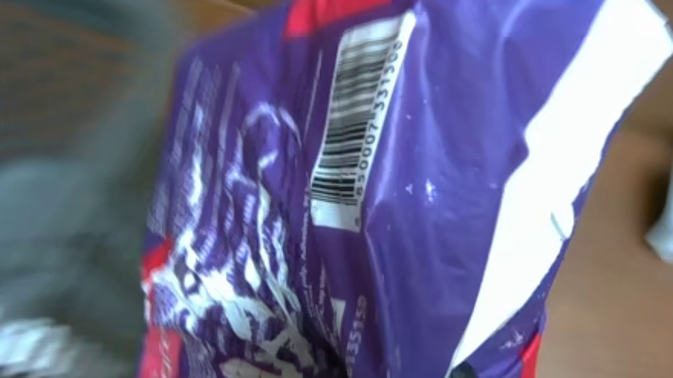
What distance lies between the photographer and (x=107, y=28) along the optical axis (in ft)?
1.014

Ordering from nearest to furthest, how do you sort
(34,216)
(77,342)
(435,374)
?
(435,374), (77,342), (34,216)

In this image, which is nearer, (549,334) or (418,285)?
(418,285)

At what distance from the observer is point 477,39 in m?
0.083

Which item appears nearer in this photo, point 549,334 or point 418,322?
point 418,322

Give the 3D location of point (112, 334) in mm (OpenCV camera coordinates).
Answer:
(-193, 127, 448)

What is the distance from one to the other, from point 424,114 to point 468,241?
0.022 m

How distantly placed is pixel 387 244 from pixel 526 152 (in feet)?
0.091

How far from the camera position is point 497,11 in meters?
0.084

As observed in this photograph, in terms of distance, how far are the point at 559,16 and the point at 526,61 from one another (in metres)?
0.011

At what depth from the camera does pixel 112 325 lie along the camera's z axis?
0.453 m

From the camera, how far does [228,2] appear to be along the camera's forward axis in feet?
2.294

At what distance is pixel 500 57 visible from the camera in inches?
3.24

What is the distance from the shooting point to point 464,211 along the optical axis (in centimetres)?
7.7

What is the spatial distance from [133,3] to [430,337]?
10.50 inches

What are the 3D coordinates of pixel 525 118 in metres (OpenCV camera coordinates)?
(0.031, -0.012, 0.080)

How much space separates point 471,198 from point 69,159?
53.6 cm

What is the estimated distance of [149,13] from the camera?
27.7cm

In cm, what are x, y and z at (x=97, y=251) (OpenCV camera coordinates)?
(-22.2, 5.9, 48.8)

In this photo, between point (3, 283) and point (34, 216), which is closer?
point (3, 283)

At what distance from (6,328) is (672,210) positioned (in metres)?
0.606

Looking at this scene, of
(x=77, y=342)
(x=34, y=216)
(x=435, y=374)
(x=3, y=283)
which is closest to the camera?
(x=435, y=374)

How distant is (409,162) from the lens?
7.9 cm
